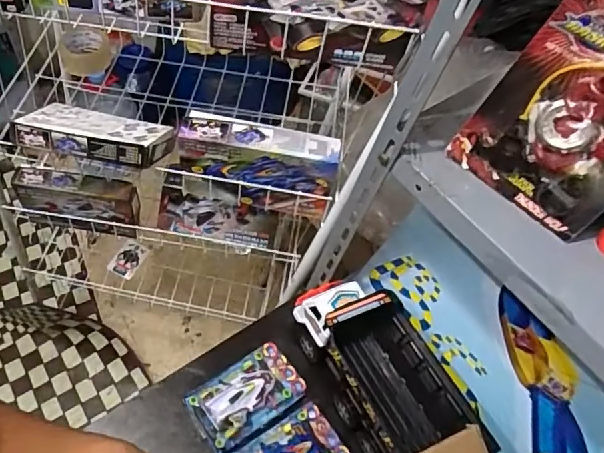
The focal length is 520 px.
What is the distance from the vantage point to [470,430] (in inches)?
27.92

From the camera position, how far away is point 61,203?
933mm

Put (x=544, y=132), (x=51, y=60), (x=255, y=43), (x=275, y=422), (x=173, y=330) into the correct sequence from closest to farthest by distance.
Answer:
(x=544, y=132)
(x=255, y=43)
(x=275, y=422)
(x=51, y=60)
(x=173, y=330)

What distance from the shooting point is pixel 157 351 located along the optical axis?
5.246ft

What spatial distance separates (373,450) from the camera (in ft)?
2.708

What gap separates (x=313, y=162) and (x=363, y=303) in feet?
0.741

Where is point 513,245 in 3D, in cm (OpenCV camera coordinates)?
(22.0, 1.7, 62.7)

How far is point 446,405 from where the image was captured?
32.04 inches

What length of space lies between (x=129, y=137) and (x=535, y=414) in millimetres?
725

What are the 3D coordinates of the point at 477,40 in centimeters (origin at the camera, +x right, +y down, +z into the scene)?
(45.5, -50.9, 149.3)

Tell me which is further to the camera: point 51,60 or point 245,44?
point 51,60

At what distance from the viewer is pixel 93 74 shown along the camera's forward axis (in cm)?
99.2

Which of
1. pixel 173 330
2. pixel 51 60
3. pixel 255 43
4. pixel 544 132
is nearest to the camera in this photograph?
pixel 544 132

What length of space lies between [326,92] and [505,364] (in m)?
0.575

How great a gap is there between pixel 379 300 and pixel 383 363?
0.388ft

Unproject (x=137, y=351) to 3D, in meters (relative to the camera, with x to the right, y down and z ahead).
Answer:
(-0.526, 0.391, 1.596)

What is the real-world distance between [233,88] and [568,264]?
689 mm

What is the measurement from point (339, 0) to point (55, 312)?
1242 millimetres

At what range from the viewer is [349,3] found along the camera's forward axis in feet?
1.872

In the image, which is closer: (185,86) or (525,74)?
(525,74)

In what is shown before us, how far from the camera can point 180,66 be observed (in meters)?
1.026

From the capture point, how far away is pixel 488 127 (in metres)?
0.596
